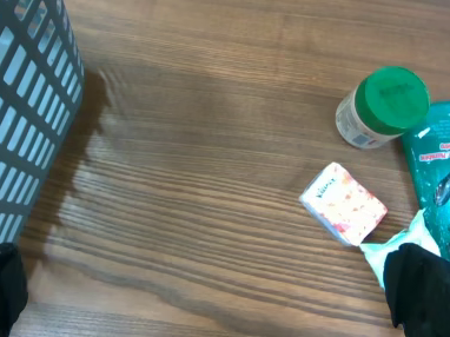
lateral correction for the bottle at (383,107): Right
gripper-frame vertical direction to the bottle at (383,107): Down
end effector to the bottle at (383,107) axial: 27cm
